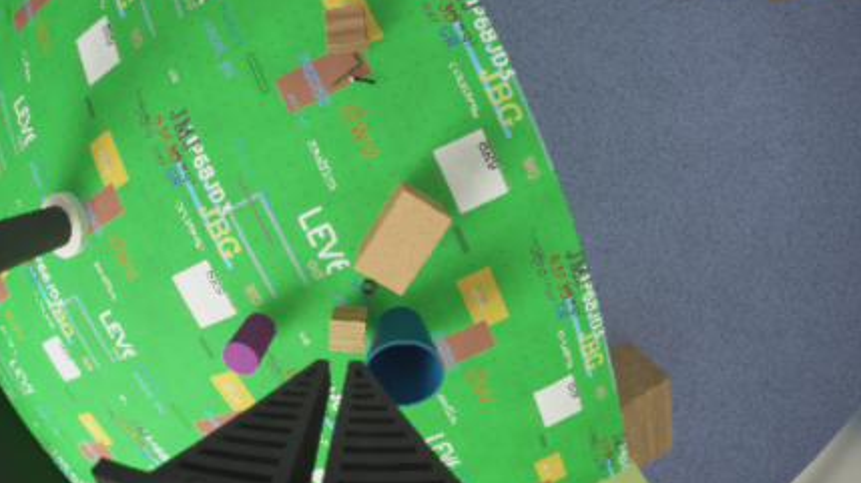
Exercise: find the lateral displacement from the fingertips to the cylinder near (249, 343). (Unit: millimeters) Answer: 129 mm left
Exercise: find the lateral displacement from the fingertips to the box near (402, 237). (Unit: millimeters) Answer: 28 mm right
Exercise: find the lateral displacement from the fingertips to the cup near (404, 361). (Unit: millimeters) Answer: 35 mm right
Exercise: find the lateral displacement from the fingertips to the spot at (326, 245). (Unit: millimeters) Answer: 53 mm left
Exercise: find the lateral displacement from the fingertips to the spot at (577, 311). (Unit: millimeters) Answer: 255 mm right
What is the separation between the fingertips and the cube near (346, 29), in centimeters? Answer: Around 32.9 cm
